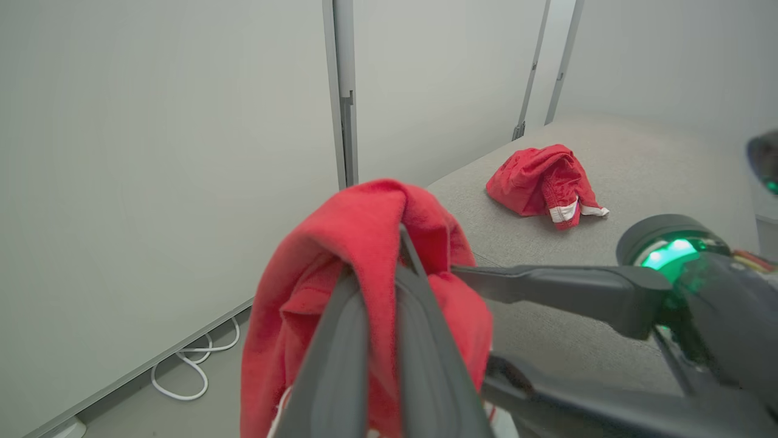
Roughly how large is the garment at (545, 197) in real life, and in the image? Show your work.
Actual size: about 15.0 cm
Edge pixels: (517, 150), (564, 228)
Size in the image = sqrt((564 - 517)^2 + (228 - 150)^2) = 91 px
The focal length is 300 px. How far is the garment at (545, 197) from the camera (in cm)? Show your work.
Depth = focal length * actual size / size in the image = 300 * 15.0 / 91 = 49.5 cm
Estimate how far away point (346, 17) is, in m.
0.625
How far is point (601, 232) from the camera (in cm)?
44.5
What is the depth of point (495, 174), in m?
0.535
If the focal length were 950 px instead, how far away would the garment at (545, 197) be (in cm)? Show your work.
Depth = focal length * actual size / size in the image = 950 * 15.0 / 91 = 156.6 cm
